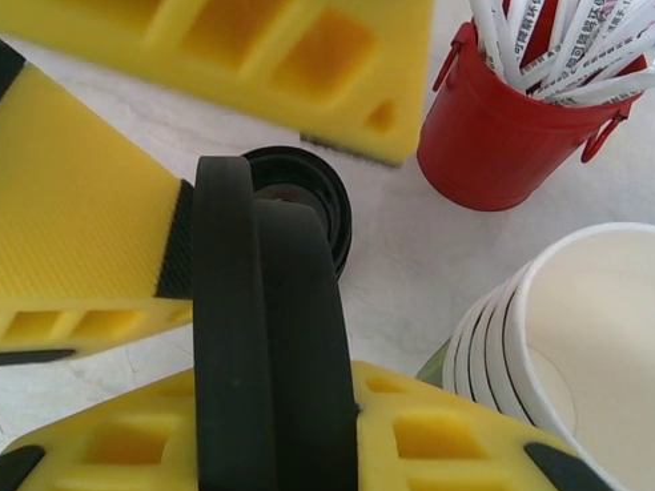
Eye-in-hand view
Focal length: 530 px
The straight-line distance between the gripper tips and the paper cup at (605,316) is 17.3 cm.
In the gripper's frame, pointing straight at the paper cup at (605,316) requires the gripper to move down.
